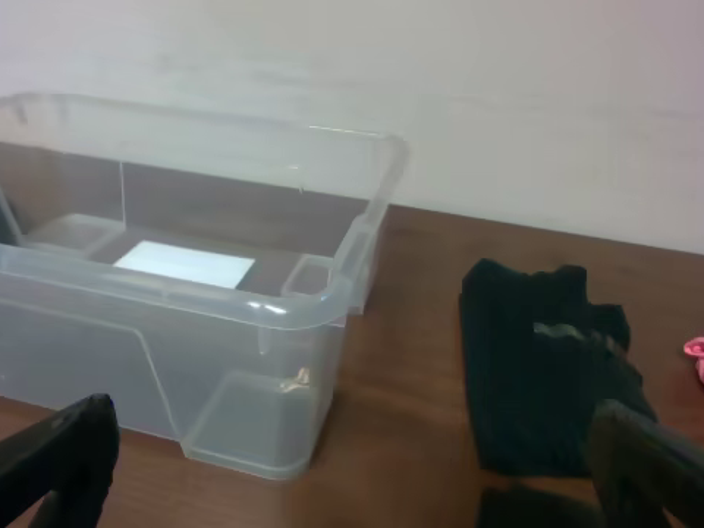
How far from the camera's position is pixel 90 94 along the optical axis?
65.5cm

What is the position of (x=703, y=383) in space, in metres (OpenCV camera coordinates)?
(0.271, 0.092, 0.364)

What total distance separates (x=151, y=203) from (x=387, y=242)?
256 mm

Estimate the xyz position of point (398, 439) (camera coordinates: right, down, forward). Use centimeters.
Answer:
(2.9, 11.1, 30.2)

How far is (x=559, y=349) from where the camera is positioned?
1.080 ft

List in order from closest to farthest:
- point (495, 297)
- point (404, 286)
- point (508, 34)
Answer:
point (495, 297) → point (404, 286) → point (508, 34)

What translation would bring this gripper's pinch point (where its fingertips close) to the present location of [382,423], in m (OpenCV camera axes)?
(0.020, 0.070, 0.218)

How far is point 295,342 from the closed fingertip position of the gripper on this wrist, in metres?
0.109

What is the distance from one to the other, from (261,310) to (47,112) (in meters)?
0.421

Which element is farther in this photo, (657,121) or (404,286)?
(657,121)

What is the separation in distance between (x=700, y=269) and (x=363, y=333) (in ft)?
1.332

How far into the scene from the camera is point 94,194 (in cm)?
50.0

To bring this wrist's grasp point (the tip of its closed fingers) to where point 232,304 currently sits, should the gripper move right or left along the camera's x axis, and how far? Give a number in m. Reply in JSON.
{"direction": "left", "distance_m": 0.048}

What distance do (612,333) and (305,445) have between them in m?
0.239

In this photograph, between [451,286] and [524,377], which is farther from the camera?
[451,286]

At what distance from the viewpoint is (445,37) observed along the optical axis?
0.526 meters

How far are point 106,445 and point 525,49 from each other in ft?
1.820

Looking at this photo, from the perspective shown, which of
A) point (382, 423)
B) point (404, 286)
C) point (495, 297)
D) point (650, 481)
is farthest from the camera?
point (404, 286)

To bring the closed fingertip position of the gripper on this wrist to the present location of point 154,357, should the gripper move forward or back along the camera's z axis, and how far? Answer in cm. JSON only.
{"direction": "forward", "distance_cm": 13.6}

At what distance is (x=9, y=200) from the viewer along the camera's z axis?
0.436 m

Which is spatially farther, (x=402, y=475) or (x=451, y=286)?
(x=451, y=286)

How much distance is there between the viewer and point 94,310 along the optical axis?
217mm

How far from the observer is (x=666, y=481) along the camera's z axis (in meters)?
0.075

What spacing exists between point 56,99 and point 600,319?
0.537 m

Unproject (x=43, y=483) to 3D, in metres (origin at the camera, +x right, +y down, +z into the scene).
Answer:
(-0.046, 0.033, 0.071)

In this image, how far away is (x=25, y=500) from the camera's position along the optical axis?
6.7 centimetres

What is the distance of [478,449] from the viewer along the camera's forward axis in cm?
29.0
